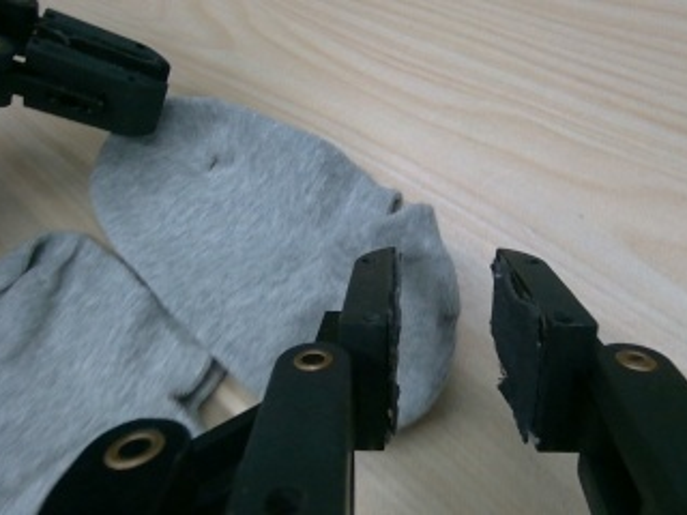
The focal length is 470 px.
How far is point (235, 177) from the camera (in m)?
0.179
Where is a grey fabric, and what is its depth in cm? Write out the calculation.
Location: (243, 213)
Endpoints: (217, 355), (343, 155)
Apparent size = √((343 − 217)² + (355 − 155)²) = 236 px
Physical size ≈ 8.2 cm
Distance = focal length × physical size / apparent size = 470 × 8.2 / 236 = 16.3 cm
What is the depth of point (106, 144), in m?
0.181
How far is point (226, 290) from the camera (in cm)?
15.5
